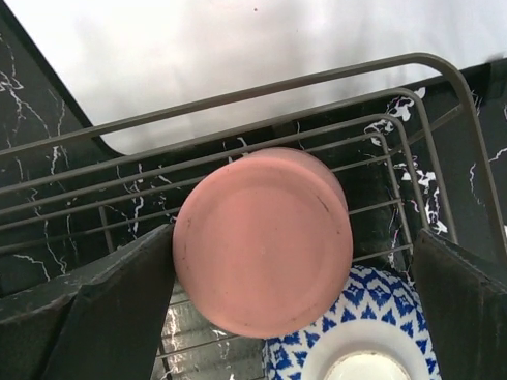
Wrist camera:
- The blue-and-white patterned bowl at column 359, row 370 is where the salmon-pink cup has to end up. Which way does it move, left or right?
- right
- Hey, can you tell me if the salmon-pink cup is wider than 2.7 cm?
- yes
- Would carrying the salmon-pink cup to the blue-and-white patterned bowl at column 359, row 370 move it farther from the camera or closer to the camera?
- farther
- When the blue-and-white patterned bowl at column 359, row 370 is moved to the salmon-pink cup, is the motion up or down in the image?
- up
